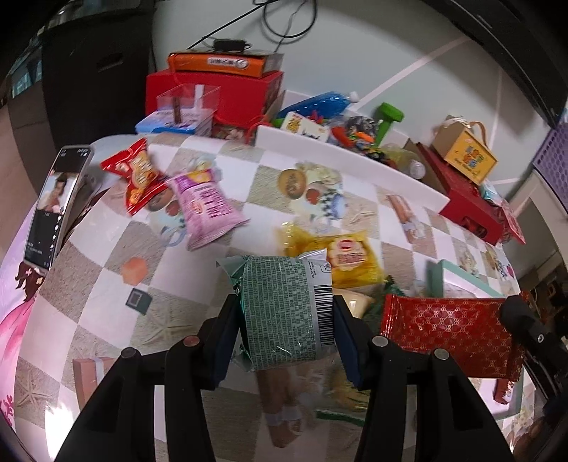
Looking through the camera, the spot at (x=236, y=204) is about 25.3 centimetres away.
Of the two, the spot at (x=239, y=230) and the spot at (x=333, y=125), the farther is the spot at (x=333, y=125).
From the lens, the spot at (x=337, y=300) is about 10.9 centimetres away.
